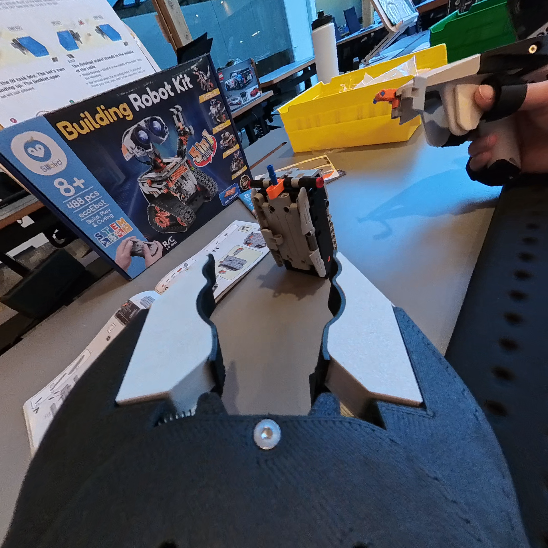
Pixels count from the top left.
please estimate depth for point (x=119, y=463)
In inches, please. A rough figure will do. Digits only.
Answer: 2
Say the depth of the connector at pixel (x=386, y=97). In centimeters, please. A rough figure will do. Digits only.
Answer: 22
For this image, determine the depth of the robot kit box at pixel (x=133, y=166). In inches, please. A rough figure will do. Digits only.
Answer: 13
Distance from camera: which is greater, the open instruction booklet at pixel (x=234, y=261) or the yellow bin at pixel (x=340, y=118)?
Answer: yellow bin
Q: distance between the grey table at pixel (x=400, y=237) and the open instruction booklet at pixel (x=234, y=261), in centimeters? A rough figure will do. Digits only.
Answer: 21
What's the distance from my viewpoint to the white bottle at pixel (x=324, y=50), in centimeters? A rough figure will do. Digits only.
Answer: 75
